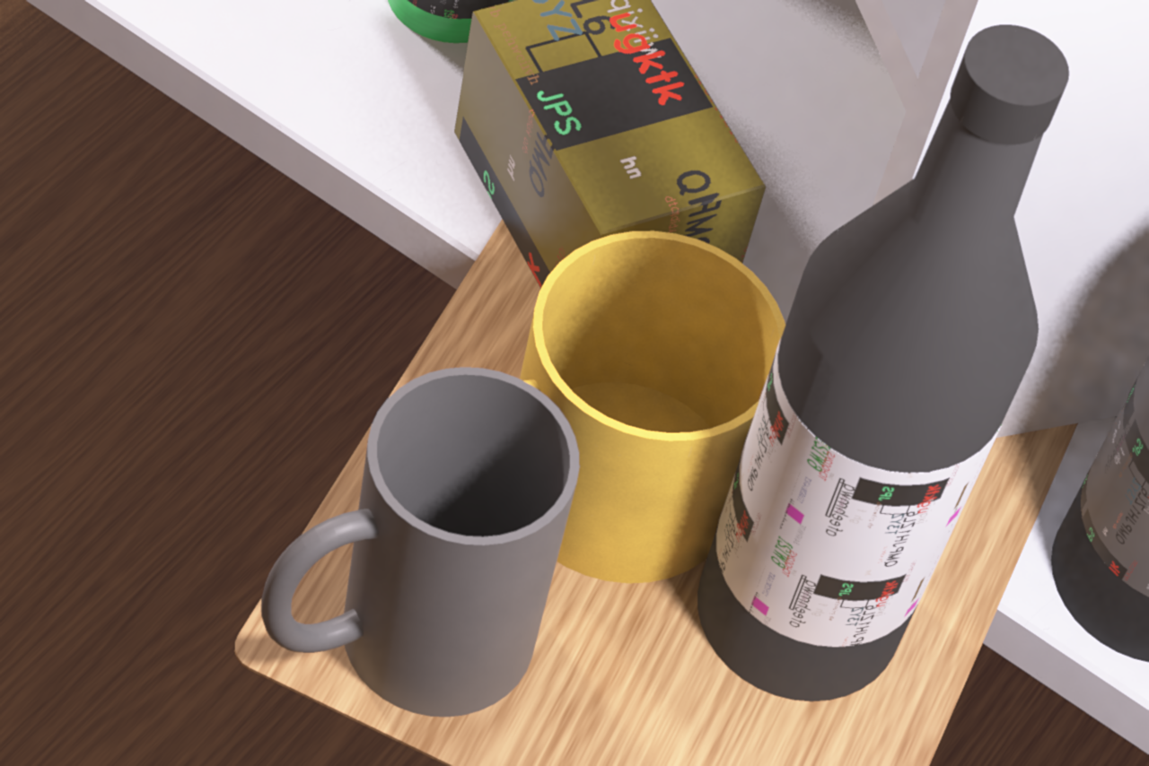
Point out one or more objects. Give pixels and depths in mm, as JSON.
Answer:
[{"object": "mug", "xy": [657, 370], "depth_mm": 1063}, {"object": "box", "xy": [598, 131], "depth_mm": 1052}]

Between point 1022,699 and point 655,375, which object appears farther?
point 1022,699

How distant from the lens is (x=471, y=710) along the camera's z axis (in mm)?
985

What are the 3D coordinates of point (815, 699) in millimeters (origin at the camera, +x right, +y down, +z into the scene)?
(86, 113, 1007)

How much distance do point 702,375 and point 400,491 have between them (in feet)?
0.45

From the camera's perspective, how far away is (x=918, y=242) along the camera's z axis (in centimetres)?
83.3

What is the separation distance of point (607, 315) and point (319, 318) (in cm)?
99.4

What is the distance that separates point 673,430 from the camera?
1.06 m

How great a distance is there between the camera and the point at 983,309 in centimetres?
84.3

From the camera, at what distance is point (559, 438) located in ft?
3.04

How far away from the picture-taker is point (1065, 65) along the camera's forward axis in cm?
78.8

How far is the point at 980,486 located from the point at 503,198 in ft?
0.71

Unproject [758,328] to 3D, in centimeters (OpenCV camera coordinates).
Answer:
(6.5, -1.9, 100.4)

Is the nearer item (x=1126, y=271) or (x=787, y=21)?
(x=1126, y=271)

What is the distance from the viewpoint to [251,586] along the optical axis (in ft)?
6.15

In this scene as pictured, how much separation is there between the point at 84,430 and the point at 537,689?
98.9cm

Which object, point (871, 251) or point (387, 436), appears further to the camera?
point (387, 436)

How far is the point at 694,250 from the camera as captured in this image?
100.3 cm
